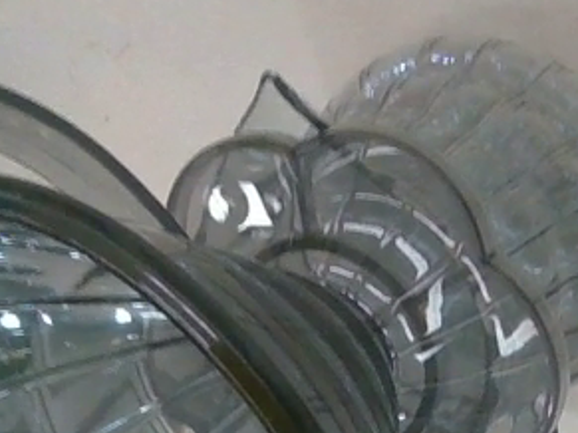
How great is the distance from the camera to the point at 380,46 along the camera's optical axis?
245 mm

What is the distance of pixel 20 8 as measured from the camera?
32.9 cm

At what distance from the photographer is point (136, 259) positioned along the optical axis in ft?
0.273

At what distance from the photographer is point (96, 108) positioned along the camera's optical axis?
0.321m

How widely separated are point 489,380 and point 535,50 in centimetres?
11.3

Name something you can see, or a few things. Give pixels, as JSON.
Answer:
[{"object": "clear patterned server", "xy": [535, 195]}, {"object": "dripper", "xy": [108, 384]}]

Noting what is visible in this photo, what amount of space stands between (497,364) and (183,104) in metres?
0.185

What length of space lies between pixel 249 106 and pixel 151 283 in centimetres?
19.9

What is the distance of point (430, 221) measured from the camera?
0.139 metres

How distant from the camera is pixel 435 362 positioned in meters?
0.144

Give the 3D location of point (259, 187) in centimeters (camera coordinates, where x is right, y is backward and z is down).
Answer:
(-0.5, -15.3, -0.5)

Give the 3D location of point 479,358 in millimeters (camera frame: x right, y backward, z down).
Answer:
(36, -142, 27)

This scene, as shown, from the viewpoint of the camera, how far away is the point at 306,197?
150 millimetres

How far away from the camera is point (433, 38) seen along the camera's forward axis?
23.4cm

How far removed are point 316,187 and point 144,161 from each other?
178 mm
